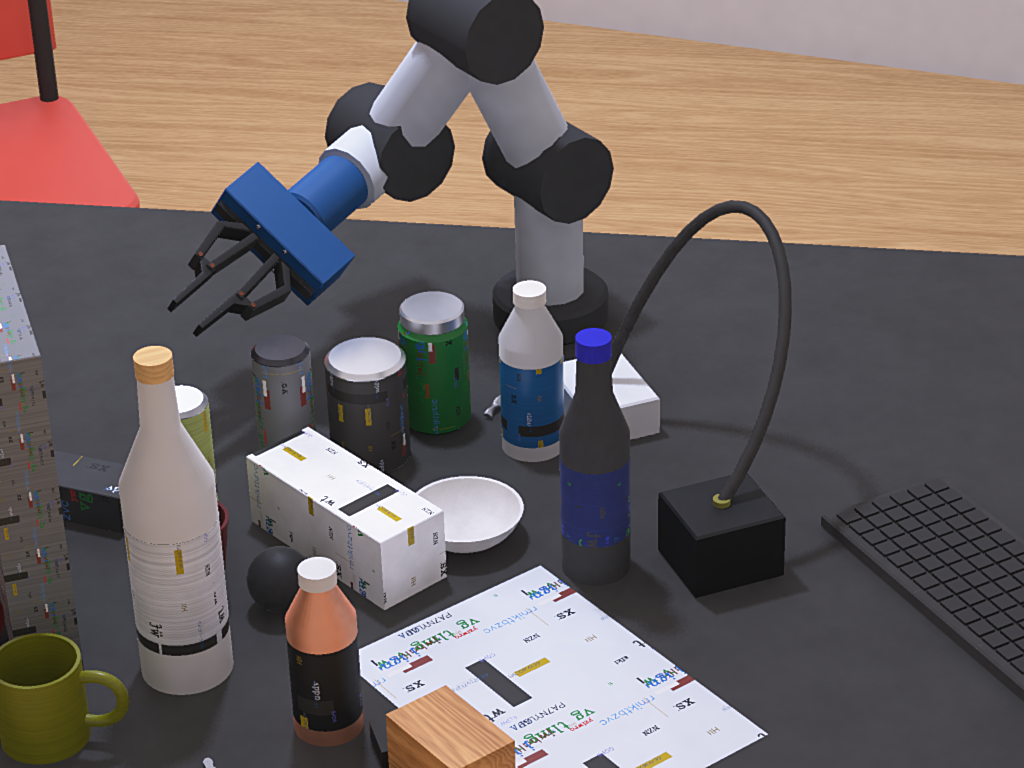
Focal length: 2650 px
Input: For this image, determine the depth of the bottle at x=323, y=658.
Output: Maybe 6.8 ft.
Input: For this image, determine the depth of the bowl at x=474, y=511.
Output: Maybe 7.8 ft.
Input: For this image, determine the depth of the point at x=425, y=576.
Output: Maybe 7.5 ft.
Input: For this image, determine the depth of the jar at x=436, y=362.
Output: Maybe 8.0 ft.
